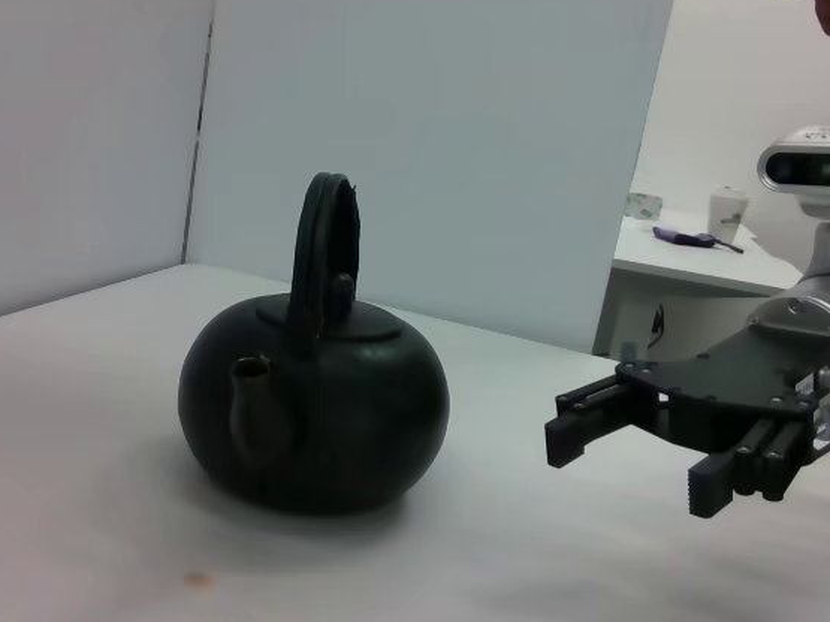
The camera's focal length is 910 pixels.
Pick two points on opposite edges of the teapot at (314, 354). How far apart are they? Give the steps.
Real span: about 12.0 cm
Edge pixels: (242, 302), (439, 446)
Span in pixels = sqrt((439 - 242)^2 + (446 - 302)^2) = 244 px
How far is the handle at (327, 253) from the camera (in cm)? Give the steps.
Real span: about 8.1 cm
Edge pixels: (316, 343), (337, 176)
Span in pixels = sqrt((337 - 316)^2 + (343 - 176)^2) = 168 px
Distance from the camera = focal length * real span / span in pixels = 910 * 8.1 / 168 = 43.9 cm
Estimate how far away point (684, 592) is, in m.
0.416
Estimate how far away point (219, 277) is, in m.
0.860
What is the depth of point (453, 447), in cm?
53.9
